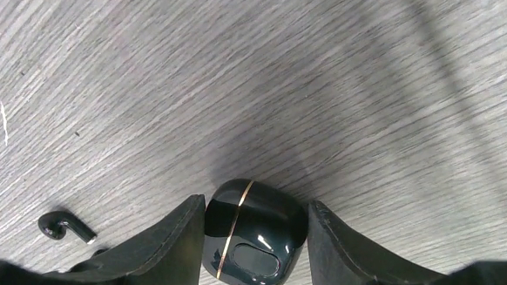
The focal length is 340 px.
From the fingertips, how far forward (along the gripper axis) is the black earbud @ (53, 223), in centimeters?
1.6 cm more.
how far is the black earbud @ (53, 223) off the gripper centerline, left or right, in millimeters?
I'd say 115 mm left.
